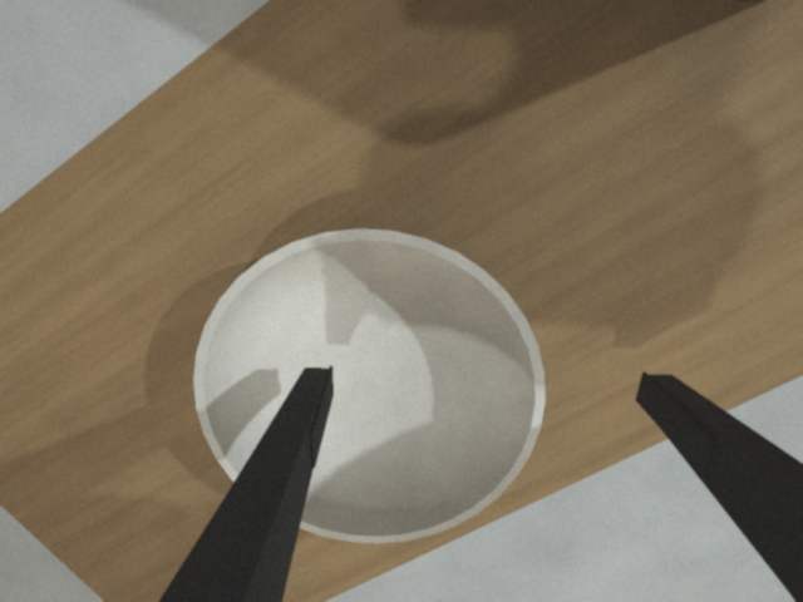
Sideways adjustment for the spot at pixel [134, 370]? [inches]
Probably 5.0 in to the left.
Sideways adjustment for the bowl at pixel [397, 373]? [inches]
Probably 1.1 in to the left.
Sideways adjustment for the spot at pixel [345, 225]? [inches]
Probably 1.8 in to the left.
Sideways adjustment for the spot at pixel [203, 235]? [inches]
Probably 3.7 in to the left.
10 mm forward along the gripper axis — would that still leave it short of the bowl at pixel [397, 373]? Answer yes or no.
yes
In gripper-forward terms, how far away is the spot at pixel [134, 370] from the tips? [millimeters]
28 mm in the pointing direction.
